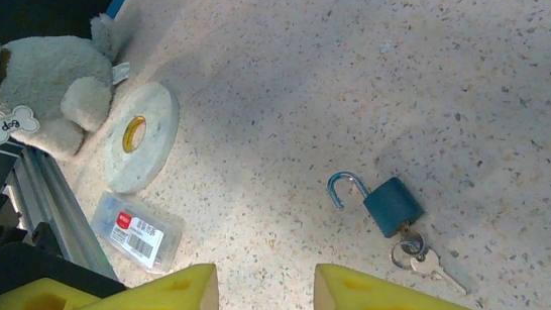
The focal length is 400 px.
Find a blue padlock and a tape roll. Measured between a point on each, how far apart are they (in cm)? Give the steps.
Blue padlock: at (392, 204), depth ≈ 21.6 cm
Tape roll: at (140, 138), depth ≈ 41.5 cm
Difference in the image plane ≈ 20.0 cm
Depth difference = 41.5 − 21.6 = 19.9 cm
Distance = √(difference in the image plane² + depth difference²) = √(20.0² + 19.9²) = 28.2 cm
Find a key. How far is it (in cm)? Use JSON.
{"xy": [430, 265], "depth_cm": 20.2}
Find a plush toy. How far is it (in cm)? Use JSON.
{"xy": [52, 77], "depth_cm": 45.3}
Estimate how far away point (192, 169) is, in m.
0.353
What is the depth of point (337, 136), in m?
0.266
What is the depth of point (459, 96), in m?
0.223
